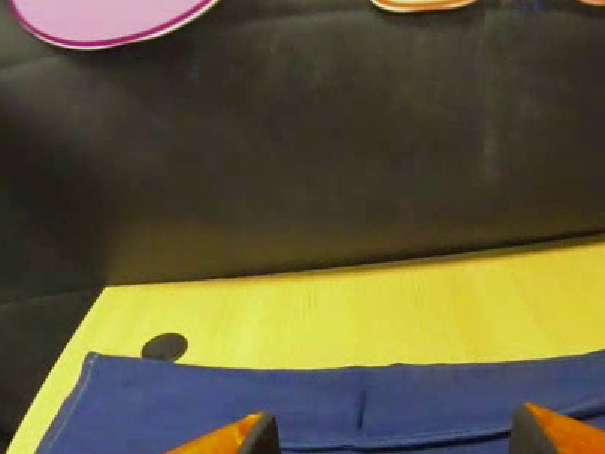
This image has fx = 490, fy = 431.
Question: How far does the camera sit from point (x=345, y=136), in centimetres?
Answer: 45.8 cm

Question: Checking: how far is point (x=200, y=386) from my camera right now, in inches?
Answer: 16.7 in

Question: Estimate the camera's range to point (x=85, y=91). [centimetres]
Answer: 43.8 cm

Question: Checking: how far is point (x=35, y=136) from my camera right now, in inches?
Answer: 18.5 in

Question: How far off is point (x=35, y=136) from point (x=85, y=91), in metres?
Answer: 0.094 m

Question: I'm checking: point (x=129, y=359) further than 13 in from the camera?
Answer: yes

